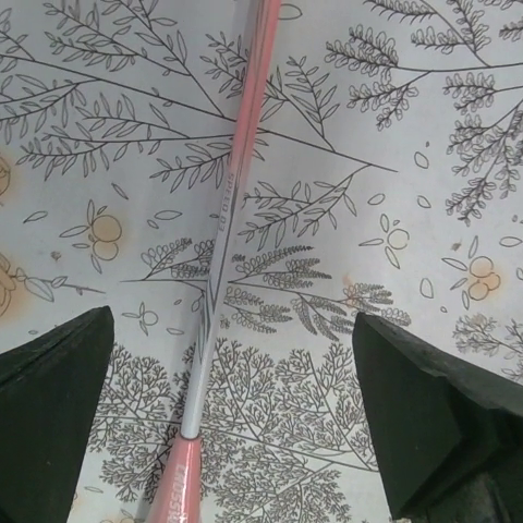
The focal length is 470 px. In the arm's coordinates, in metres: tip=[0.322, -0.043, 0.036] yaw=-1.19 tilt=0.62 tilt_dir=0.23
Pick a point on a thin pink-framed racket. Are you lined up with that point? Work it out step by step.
Thin pink-framed racket: at (185, 501)
Going straight down, the gripper lands at: (224, 299)
Offset right in the picture ~ -0.017 m
Offset up in the picture ~ -0.089 m
Picture right, in the arm's axes = (cos(yaw), sin(yaw)) = (cos(-1.19), sin(-1.19)) = (0.372, -0.928)
Picture up, in the arm's axes = (-sin(yaw), cos(yaw)) = (0.928, 0.372)
Move = offset right * picture right + offset up * picture up = -0.017 * (0.372, -0.928) + (-0.089) * (0.928, 0.372) = (-0.089, -0.017) m
Goal = tip + move = (0.322, -0.043) + (-0.089, -0.017) = (0.233, -0.060) m
Length of the move = sqrt((-0.089)**2 + (-0.017)**2) = 0.091 m
Lined up (within 0.02 m)? 0.091 >= 0.02, so no
